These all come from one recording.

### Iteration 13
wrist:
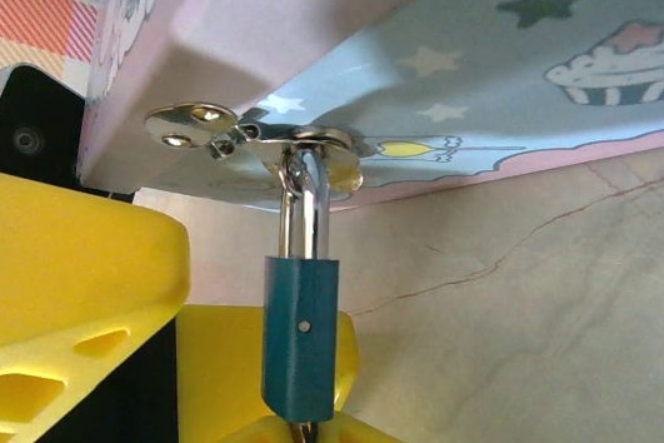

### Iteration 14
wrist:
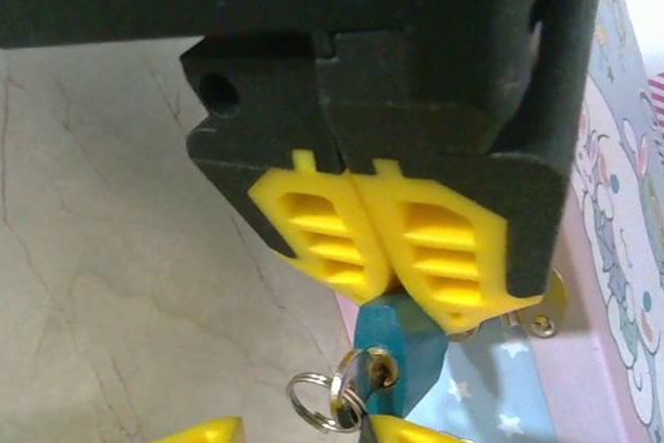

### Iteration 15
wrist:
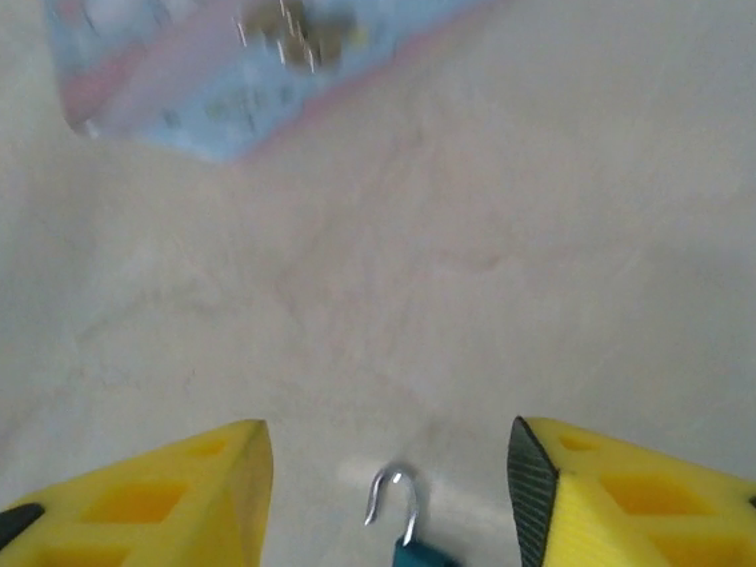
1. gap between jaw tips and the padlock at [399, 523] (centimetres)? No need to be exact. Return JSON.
{"result_cm": 12}
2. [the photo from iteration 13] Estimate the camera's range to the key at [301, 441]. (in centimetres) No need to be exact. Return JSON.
{"result_cm": 8}
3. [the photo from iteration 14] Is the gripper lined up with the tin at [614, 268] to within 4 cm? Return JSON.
{"result": false}
